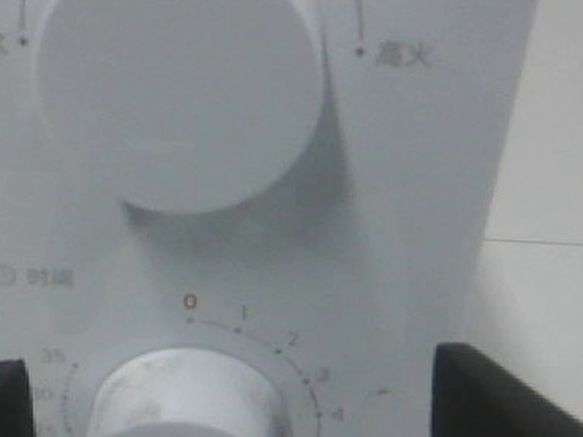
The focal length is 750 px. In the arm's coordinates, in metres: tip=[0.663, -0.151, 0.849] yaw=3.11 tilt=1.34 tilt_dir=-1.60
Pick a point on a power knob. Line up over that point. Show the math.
Power knob: at (179, 60)
Where the gripper would land: (222, 401)
Error right in the picture ≈ -0.007 m
Error up in the picture ≈ 0.004 m
Picture right, in the arm's axes = (cos(yaw), sin(yaw)) = (cos(3.11), sin(3.11)) = (-1.000, 0.032)
Picture up, in the arm's axes = (-sin(yaw), cos(yaw)) = (-0.032, -1.000)
Move = error right * picture right + error up * picture up = -0.007 * (-1.000, 0.032) + 0.004 * (-0.032, -1.000) = (0.007, -0.004) m
Target = tip + move = (0.663, -0.151) + (0.007, -0.004) = (0.670, -0.155) m
Distance to move = sqrt(0.007^2 + (-0.004)^2) = 0.008 m
Lined up to begin with (within 0.02 m)? 0.008 < 0.02, so yes
